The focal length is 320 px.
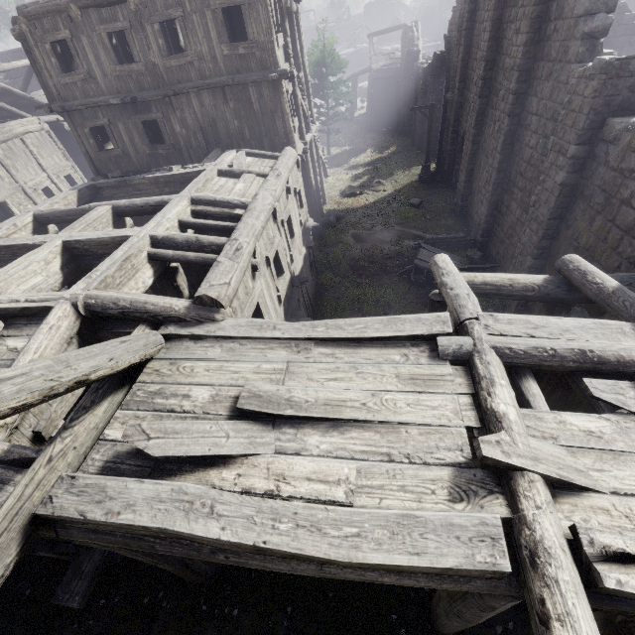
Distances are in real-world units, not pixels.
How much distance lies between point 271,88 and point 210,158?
345cm

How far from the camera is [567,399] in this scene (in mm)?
4949

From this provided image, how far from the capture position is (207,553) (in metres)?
3.10

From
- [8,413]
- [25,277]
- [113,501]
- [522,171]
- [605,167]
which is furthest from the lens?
[522,171]

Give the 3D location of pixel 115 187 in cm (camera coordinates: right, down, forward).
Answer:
(-684, -442, 1076)

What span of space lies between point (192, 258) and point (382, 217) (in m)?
15.7

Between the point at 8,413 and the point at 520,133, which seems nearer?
the point at 8,413

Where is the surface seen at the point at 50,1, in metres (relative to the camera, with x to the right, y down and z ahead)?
(-9.30, -11.00, 11.05)

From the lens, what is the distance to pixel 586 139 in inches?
313

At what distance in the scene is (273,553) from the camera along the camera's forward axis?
284cm

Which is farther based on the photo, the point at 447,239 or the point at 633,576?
the point at 447,239

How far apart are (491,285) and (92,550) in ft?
27.0

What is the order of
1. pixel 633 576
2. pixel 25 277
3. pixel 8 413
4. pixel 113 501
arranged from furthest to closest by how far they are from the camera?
pixel 25 277 → pixel 113 501 → pixel 8 413 → pixel 633 576

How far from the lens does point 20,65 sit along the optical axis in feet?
82.3

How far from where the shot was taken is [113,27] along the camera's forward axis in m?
11.3

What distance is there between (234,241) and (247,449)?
410 centimetres

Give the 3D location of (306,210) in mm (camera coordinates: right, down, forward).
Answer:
(-451, -4212, 12539)

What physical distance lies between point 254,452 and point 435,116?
96.5ft

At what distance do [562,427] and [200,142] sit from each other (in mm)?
15083

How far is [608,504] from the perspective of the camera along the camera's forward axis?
9.00ft

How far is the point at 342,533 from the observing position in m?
2.67

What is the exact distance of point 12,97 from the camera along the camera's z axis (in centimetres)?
2369

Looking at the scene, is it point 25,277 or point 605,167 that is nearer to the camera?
point 25,277
